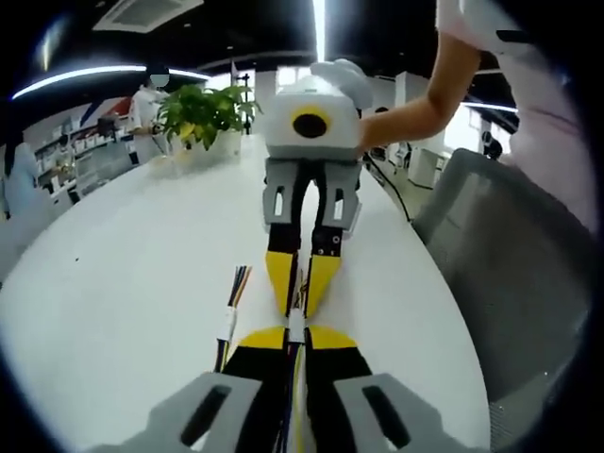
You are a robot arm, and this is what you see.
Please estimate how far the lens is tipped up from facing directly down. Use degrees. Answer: 59 degrees
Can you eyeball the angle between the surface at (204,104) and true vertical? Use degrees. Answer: 0 degrees
